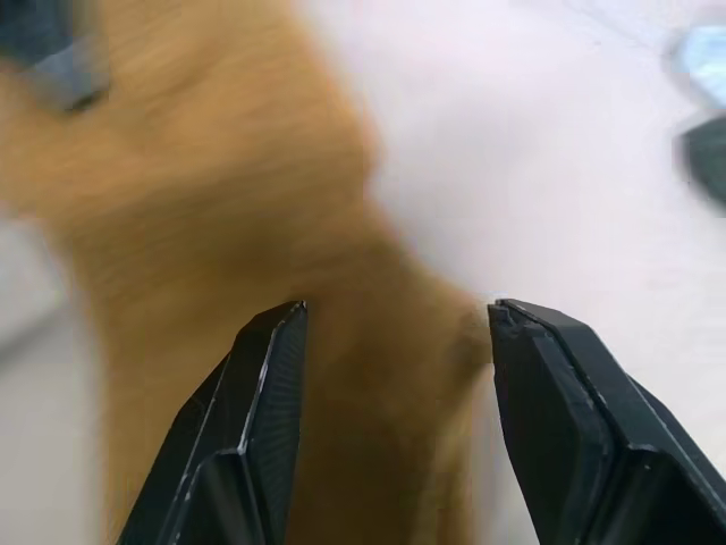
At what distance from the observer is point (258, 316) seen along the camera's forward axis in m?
0.082

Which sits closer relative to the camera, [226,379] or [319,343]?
[226,379]

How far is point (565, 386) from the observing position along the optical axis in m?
0.065

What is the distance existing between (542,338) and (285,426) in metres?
0.045

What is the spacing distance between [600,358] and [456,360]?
0.033 m

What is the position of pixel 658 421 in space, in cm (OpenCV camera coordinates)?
(4.1, 2.0, 6.0)

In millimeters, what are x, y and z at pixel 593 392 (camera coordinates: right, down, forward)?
(34, 17, 63)

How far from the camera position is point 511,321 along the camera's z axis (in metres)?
0.086

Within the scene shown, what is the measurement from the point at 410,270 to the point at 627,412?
2.23 inches

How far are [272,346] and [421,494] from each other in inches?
1.63

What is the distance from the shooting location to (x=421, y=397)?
93 mm

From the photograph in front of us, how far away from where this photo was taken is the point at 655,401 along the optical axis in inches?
2.46

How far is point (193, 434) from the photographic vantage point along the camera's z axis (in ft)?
0.201

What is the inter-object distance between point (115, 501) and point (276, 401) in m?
0.039

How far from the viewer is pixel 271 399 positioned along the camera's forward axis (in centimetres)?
7.0

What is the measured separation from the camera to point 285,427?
7.4cm

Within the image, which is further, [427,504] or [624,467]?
[427,504]

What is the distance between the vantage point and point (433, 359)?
9.6cm

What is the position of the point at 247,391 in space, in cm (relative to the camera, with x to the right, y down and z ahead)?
(-1.6, 1.8, 6.6)

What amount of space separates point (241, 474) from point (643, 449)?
5.3 cm

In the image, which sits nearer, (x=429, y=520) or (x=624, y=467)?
(x=624, y=467)
